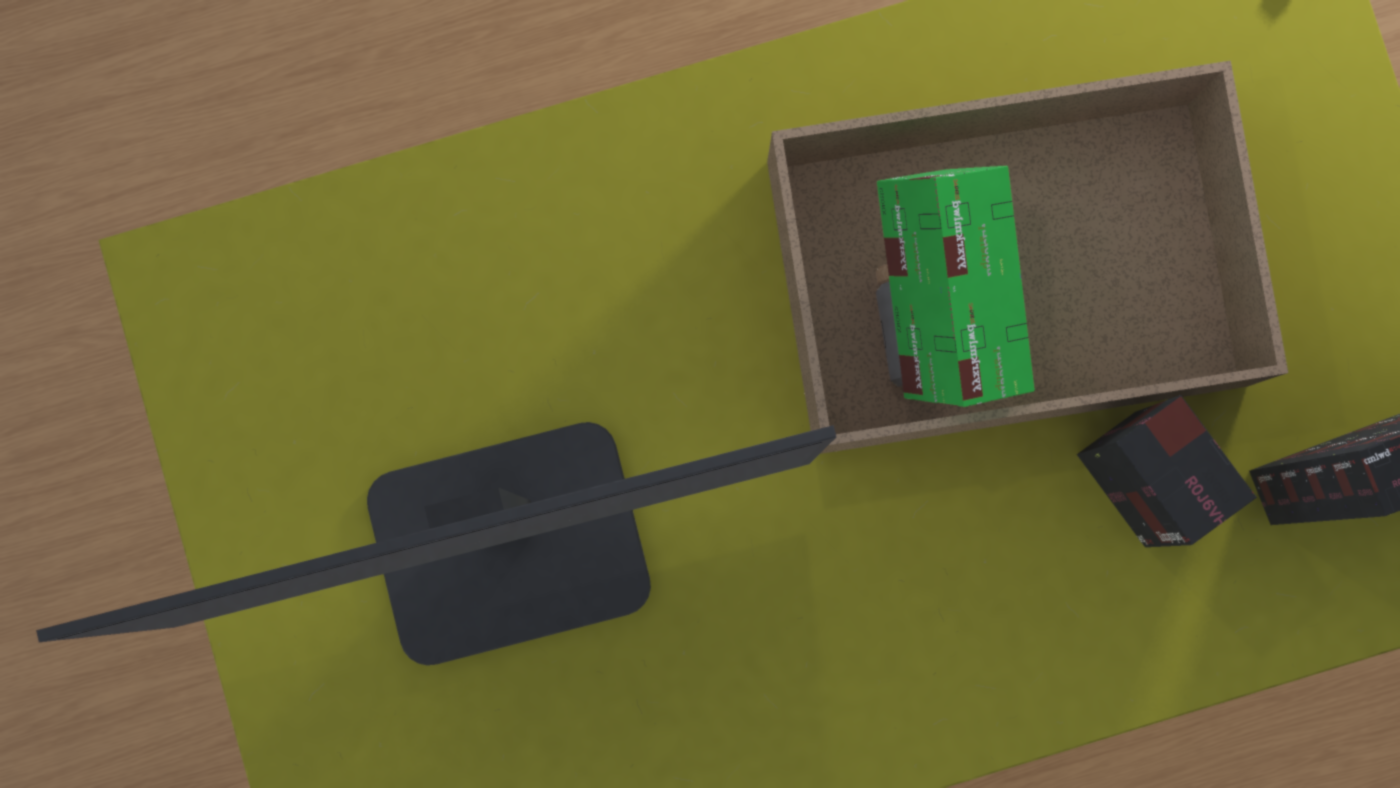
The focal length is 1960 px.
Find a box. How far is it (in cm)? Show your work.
Position in the image: (956, 285)
Endpoints: (941, 170), (971, 404)
Span in the image = sqrt((971 - 941)^2 + (404 - 170)^2) = 236 px
True span ≈ 18.4 cm
Distance = focal length * true span / span in the image = 1960 * 18.4 / 236 = 152.8 cm
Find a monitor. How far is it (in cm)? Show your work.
Position in the image: (495, 577)
Endpoints: (418, 464), (467, 656)
Span in the image = sqrt((467 - 418)^2 + (656 - 464)^2) = 198 px
True span ≈ 17.0 cm
Distance = focal length * true span / span in the image = 1960 * 17.0 / 198 = 168.3 cm
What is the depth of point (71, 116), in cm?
240.2
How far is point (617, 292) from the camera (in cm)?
171.1
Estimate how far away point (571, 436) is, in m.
1.690
